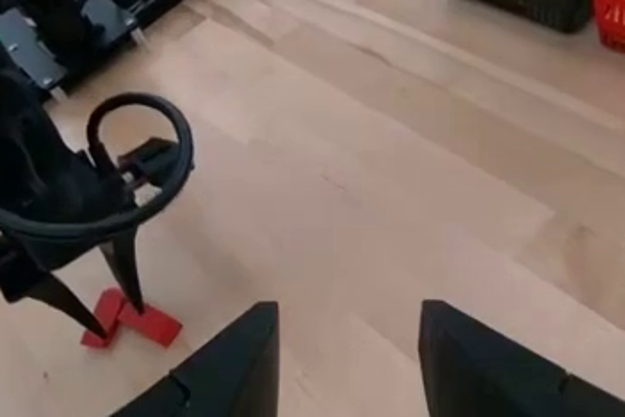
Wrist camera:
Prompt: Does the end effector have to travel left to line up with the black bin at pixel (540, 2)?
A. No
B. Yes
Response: A

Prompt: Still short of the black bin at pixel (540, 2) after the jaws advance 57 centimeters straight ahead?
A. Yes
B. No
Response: B

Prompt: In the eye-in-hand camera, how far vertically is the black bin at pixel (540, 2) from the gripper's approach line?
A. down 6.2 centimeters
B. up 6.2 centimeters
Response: B

